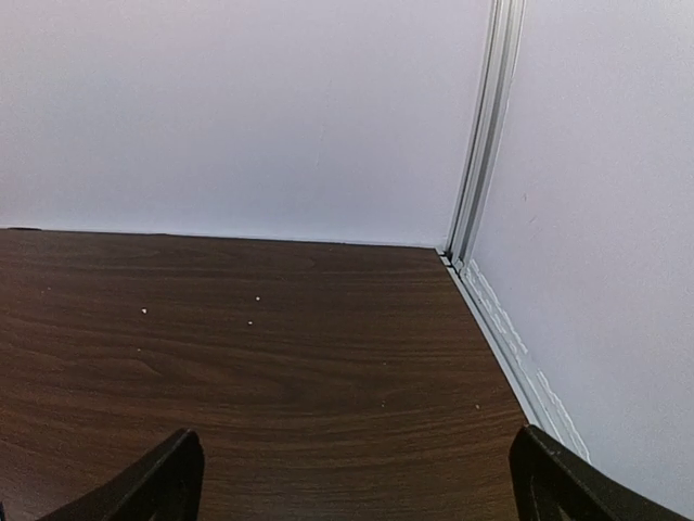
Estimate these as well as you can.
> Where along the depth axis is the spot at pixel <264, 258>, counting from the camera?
0.426 meters
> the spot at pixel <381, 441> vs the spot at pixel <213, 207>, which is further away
the spot at pixel <213, 207>
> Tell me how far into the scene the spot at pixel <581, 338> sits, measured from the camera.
0.270 meters
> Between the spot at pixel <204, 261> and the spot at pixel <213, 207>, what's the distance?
0.086 meters
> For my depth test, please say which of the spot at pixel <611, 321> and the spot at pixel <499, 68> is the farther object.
the spot at pixel <499, 68>
